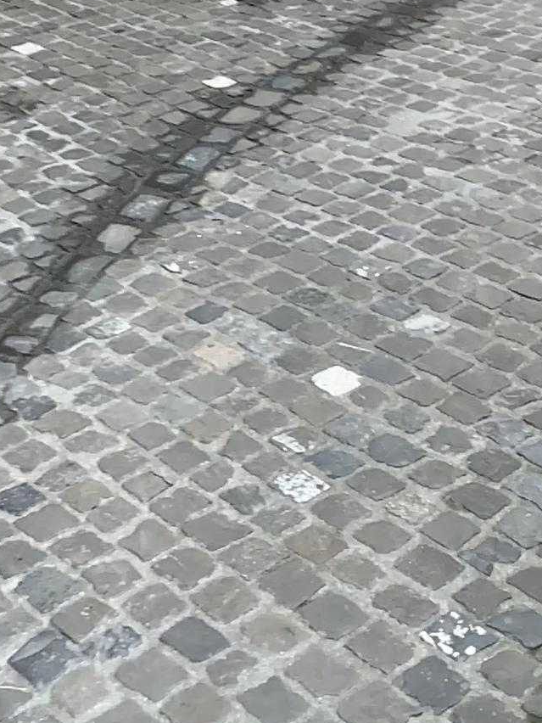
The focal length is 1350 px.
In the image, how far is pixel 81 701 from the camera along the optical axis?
2.14m

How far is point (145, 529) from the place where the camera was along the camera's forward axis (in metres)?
2.51

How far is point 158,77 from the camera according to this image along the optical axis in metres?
4.50

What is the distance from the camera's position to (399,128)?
411 centimetres

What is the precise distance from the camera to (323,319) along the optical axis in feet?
10.3

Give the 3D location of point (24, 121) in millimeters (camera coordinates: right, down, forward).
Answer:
(-781, -754, 4211)

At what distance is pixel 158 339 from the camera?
3114 millimetres

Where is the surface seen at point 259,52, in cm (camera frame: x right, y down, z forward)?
(-4, -107, 463)

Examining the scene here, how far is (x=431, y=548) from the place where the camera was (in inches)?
95.5

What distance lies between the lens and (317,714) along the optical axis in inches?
82.6

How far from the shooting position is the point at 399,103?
14.0ft

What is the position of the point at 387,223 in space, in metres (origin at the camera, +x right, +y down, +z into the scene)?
(0.31, -0.36, 3.56)
